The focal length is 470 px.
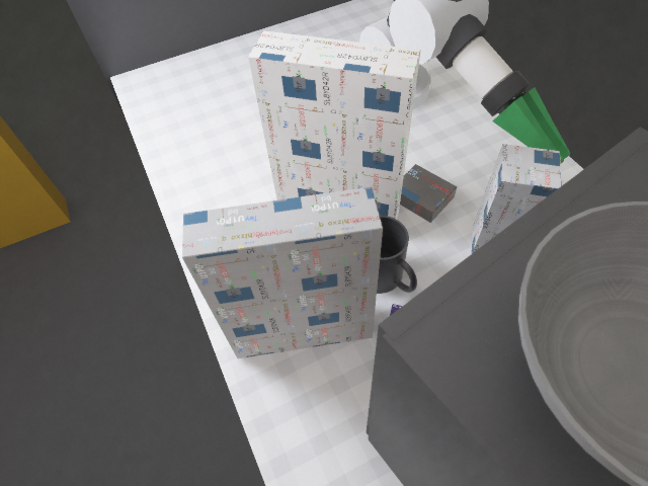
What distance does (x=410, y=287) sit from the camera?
2.232 ft

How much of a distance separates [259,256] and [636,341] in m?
0.32

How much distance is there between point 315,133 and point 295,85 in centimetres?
7.7

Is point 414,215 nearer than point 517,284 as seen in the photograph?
No

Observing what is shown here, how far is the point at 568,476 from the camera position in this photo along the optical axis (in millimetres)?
281

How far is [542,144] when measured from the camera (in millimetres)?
724

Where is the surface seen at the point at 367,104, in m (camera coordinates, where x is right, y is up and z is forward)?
(0.053, 0.170, 0.580)

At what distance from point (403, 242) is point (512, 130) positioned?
0.819 feet

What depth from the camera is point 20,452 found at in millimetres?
1314

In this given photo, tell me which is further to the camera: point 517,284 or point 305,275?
point 305,275

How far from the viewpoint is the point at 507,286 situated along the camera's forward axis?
0.35 meters

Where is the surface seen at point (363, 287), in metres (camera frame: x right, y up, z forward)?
(0.048, -0.052, 0.562)

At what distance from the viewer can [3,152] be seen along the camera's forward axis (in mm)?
1452

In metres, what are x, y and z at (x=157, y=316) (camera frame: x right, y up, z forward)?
(-0.539, -0.238, 1.531)

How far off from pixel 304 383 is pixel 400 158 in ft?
1.11

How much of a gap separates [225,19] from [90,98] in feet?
4.51

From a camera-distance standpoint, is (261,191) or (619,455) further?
(261,191)

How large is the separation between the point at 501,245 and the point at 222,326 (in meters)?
0.36

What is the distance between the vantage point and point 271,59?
22.21 inches

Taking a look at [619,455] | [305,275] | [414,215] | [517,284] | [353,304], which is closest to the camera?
[619,455]

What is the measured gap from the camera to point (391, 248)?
75.2 centimetres

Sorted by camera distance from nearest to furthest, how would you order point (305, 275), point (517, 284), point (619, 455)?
point (619, 455) → point (517, 284) → point (305, 275)

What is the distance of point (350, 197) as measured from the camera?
0.49 m
